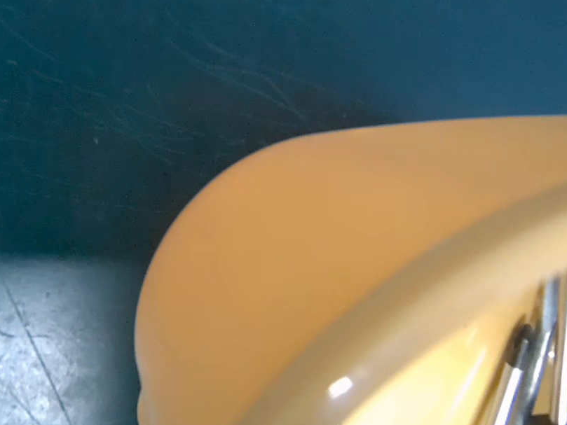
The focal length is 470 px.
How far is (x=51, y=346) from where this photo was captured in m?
0.12

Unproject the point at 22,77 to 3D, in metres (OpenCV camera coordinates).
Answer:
(-0.061, -0.029, 0.097)

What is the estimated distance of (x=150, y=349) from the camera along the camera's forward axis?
0.327ft

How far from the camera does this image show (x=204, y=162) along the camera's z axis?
126 millimetres

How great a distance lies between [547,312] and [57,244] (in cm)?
14.3

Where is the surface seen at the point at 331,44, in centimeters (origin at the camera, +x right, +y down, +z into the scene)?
(1.2, -4.4, 13.3)

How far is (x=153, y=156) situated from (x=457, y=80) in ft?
0.32

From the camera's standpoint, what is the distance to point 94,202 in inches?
4.55

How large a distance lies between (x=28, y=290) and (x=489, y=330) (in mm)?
139

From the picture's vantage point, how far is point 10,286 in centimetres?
11.2

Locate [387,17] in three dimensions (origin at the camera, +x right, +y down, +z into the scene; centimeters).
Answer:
(2.8, -5.2, 13.8)

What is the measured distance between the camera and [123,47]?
0.11 metres

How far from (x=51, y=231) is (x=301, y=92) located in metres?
0.08

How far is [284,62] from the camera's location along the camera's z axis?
0.13m

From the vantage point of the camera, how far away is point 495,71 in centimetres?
16.3

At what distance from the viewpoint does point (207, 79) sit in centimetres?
11.9
